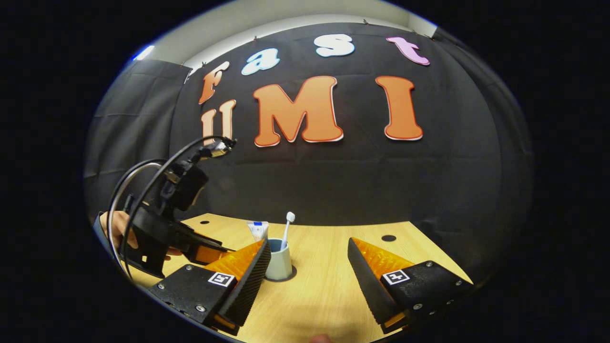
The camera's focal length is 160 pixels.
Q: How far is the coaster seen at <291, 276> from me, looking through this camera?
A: Somewhere near 265 millimeters.
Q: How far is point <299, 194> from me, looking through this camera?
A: Somewhere near 579 millimeters.
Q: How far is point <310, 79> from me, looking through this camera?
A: Somewhere near 493 millimeters.
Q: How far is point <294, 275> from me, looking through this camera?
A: Somewhere near 267 millimeters.
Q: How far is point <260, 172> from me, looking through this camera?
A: Somewhere near 614 millimeters.
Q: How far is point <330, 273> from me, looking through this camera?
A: Somewhere near 268 millimeters.
